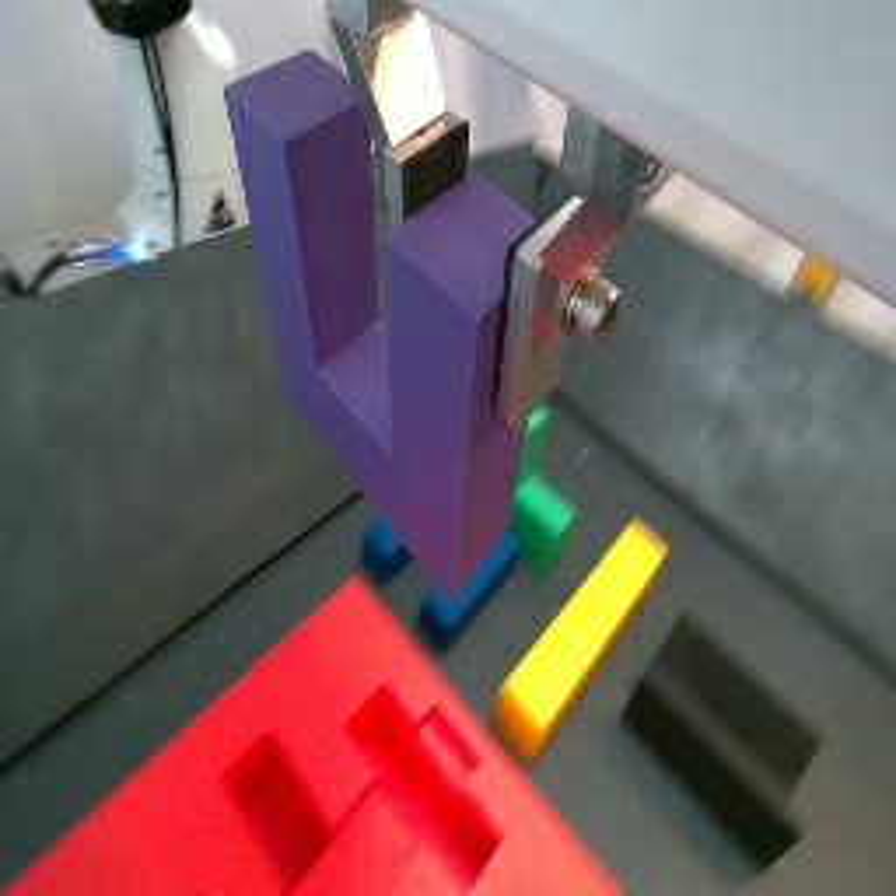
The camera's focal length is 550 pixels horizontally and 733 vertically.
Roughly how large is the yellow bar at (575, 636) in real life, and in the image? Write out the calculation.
Actual span ~ 20.6 cm
Opposite edges: (507, 738), (648, 529)
Apparent span = sqrt((648 - 507)**2 + (738 - 529)**2) = 252 px
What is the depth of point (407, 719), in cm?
35.9
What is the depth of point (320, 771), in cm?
32.7
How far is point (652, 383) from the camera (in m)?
0.632
